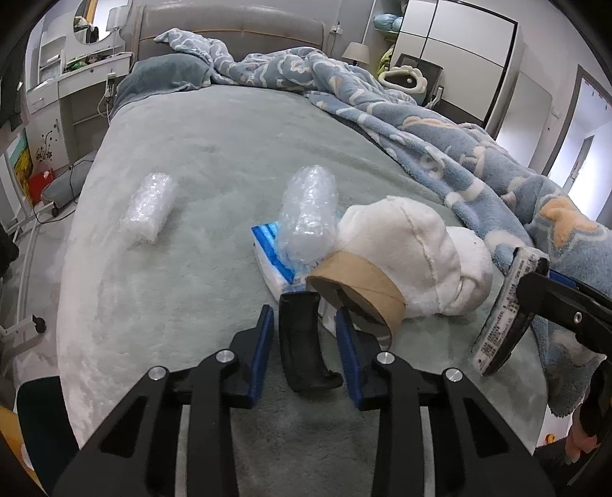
Question: Depth estimate for the bed at (230, 134), please.
Answer: The depth is 30.8 cm.

Question: From the black clip at (301, 344), how far is the bed at (230, 134)?
Answer: Around 31.9 cm.

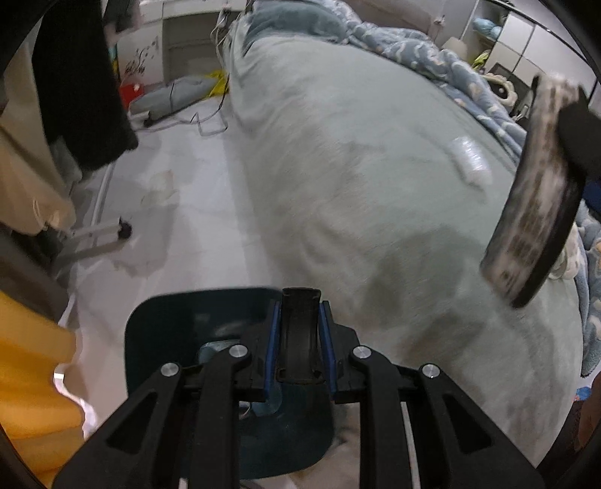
Question: Depth estimate for the stiff black handle at (299, 338), please.
Answer: The depth is 10.8 cm.

Question: From the stiff black handle at (299, 338), how far is point (192, 136)?
Answer: Around 96.6 cm.

